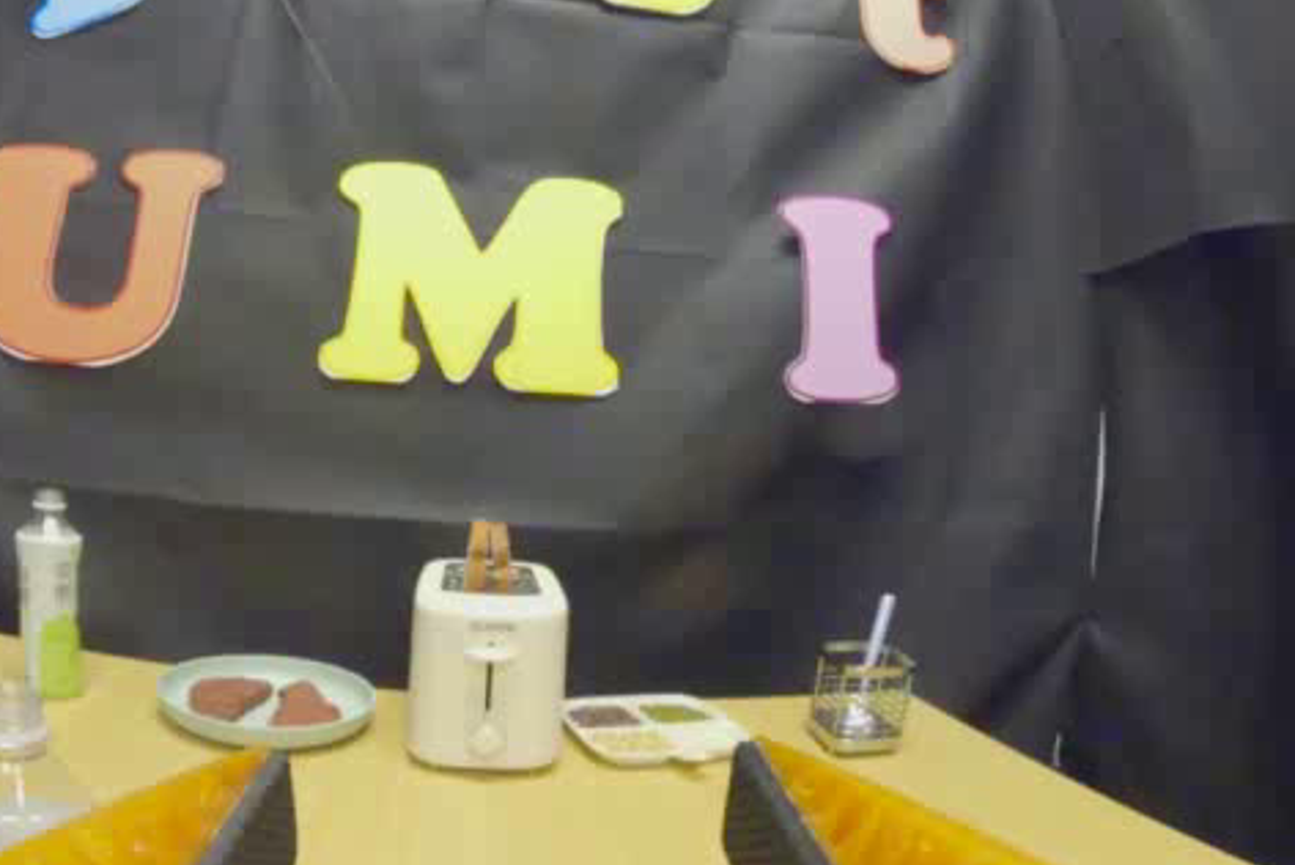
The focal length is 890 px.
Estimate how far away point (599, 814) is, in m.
0.572
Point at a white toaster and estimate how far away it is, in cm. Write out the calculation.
Position in the image: (489, 638)
Opposite edges: (414, 660), (564, 668)
Size in pixels = sqrt((564 - 414)^2 + (668 - 660)^2) = 150 px
Real size: about 11.9 cm
Depth = focal length * real size / size in pixels = 890 * 11.9 / 150 = 70.6 cm
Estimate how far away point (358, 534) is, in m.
0.962
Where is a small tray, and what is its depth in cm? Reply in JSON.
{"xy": [659, 729], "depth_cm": 74.1}
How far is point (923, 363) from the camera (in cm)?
107.8
